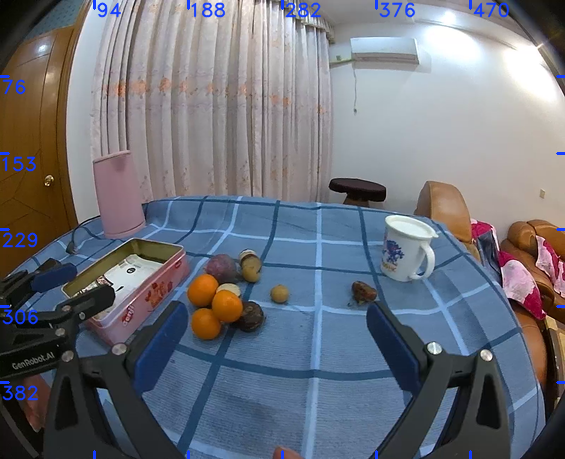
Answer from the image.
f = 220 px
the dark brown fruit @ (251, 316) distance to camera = 24.5cm
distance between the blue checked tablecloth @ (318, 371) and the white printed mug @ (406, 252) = 23.9cm
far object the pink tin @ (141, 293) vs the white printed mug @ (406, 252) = The white printed mug
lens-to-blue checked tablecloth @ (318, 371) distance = 19.5cm
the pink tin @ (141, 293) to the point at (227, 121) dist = 146.4cm
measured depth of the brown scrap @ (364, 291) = 28.1cm
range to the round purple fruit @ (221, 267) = 30.8cm
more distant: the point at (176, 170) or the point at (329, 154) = The point at (329, 154)
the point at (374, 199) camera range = 197.4cm
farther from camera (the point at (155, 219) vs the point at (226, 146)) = The point at (226, 146)
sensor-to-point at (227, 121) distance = 136.1cm
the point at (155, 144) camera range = 102.9cm
